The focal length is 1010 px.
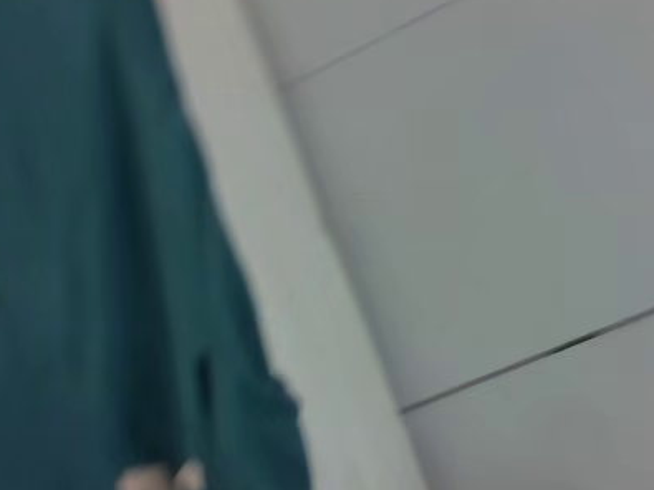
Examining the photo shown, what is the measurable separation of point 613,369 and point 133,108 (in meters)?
0.543

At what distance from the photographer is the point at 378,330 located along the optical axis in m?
1.015

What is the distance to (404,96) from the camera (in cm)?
107.1

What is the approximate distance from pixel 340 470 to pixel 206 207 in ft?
0.694

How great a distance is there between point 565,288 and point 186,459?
24.32 inches

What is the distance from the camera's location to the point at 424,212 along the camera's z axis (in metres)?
1.033

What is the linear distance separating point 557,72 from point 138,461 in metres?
0.722

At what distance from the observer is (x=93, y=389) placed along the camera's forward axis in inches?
16.70

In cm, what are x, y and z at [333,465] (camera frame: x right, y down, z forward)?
(0.5, 15.5, 69.7)

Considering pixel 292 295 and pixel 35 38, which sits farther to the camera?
pixel 292 295

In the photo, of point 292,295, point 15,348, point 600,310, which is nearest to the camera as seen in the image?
point 15,348

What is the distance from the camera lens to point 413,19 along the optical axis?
108.8cm

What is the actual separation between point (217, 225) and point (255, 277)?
73 millimetres

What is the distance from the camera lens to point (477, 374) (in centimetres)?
97.6

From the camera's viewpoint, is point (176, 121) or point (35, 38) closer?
point (35, 38)

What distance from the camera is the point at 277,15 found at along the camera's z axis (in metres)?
1.146

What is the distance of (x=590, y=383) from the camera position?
93.9 centimetres

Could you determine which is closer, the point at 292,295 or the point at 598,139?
the point at 292,295

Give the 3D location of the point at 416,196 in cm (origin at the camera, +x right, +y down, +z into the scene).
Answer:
(9.2, -5.0, 104.0)

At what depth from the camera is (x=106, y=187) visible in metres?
0.535

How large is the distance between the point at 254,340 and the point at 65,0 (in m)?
0.232

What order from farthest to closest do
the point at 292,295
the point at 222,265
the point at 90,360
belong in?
the point at 292,295, the point at 222,265, the point at 90,360

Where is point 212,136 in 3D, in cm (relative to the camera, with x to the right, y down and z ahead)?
(-8.8, -8.4, 78.8)
